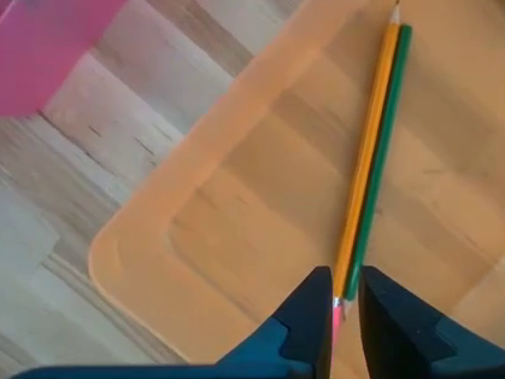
How far do I shift left or right to line up with the orange bin located at x=232, y=155?
5.8 cm left
Verify: TCP axis passes within 3.5 cm of the pencil located at x=365, y=167. True or false?
true
How far ahead of the fingertips is the orange bin located at x=232, y=155, measured along the gripper's pointing direction?
13.3 cm
How far ahead of your fingertips is the pencil located at x=365, y=167, counting only the way the gripper faces?
13.0 cm
